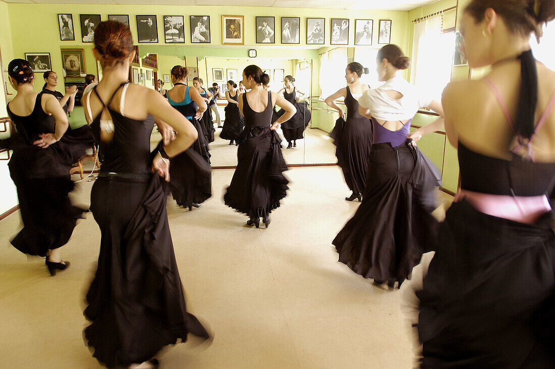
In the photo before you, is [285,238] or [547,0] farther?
[285,238]

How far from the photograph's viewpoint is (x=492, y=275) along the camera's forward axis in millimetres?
1050

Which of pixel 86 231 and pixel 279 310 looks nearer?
pixel 279 310

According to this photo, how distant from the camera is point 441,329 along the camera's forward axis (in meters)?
1.16

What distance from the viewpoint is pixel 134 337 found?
73.0 inches

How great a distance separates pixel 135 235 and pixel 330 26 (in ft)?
19.5

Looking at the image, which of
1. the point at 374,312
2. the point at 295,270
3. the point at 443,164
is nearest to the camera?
the point at 374,312

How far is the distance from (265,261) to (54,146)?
1.99m

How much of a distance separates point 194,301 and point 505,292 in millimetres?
2110

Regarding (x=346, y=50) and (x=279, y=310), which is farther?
(x=346, y=50)

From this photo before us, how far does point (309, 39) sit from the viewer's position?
260 inches

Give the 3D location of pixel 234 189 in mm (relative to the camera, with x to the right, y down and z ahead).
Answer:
(-460, 57, 4066)

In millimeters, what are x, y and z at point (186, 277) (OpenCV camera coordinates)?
(-732, 744, 3031)

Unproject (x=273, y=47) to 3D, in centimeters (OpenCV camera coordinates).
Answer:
(-7, -238, 654)

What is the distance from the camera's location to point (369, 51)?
22.7ft

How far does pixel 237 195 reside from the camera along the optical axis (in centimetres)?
407

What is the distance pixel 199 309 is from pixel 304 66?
5137 millimetres

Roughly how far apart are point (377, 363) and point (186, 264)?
1812mm

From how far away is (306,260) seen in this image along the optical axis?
3.32 meters

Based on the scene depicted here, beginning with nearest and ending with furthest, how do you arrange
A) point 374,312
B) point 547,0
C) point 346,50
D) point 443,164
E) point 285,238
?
point 547,0 → point 374,312 → point 285,238 → point 443,164 → point 346,50

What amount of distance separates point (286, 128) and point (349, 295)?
5367 millimetres

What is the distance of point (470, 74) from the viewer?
479cm

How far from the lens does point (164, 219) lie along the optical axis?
189 cm
